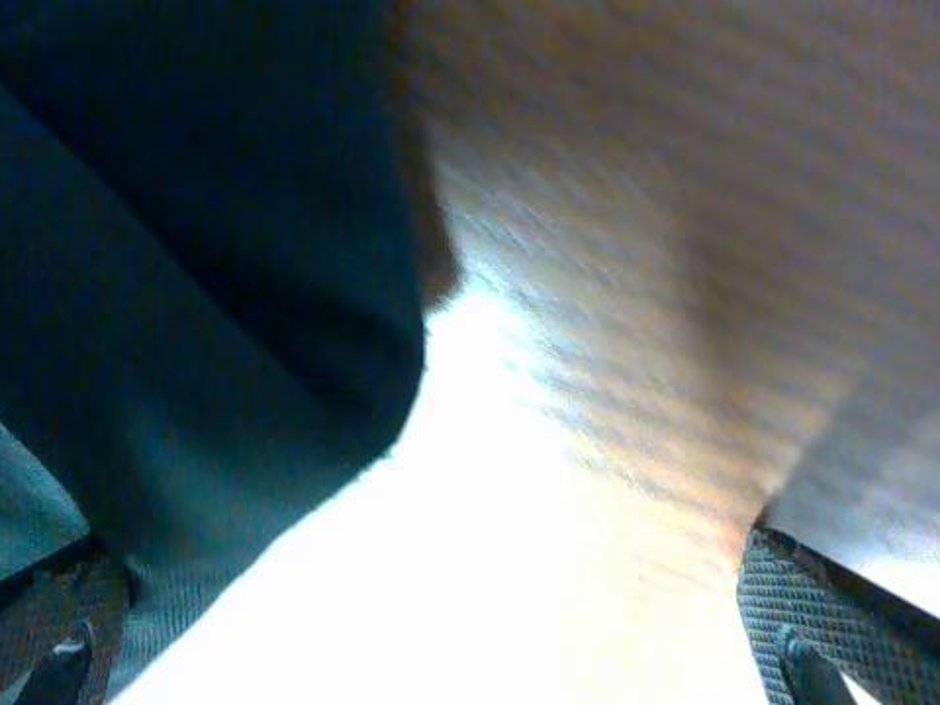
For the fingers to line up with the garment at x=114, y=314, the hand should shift 3.8 cm to the left.
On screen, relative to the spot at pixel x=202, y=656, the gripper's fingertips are higher.
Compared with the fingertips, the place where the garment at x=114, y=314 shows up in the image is higher.
